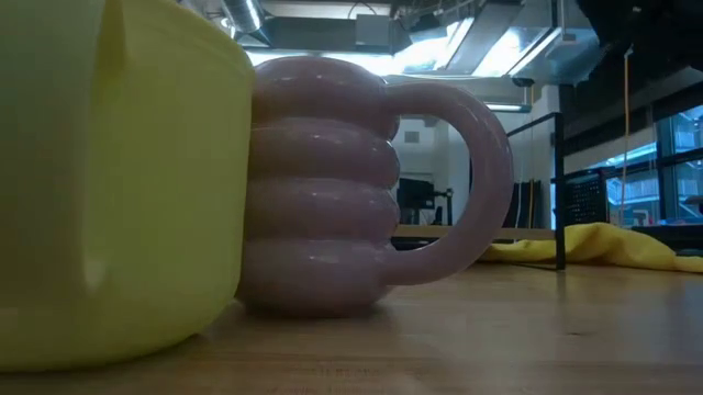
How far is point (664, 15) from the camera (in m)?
0.38
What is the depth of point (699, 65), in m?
0.39
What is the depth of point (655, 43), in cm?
39.8
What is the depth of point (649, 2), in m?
0.38
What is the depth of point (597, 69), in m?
0.47
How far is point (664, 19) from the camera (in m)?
0.38
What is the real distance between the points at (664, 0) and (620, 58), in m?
0.08
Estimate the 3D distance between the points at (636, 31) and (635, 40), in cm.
1.3
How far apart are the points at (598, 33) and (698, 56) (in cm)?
10.1
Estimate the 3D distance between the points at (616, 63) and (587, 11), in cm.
7.6
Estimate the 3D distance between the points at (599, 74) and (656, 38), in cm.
7.6
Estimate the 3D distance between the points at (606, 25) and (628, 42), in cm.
4.4
